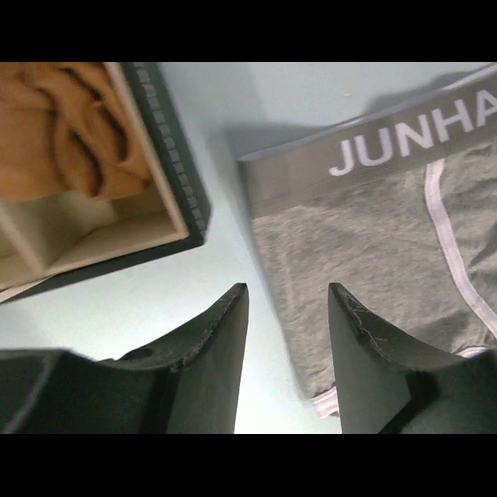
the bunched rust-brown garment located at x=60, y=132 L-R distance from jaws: left 7.7 cm
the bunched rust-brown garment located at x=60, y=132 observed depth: 11.3 cm
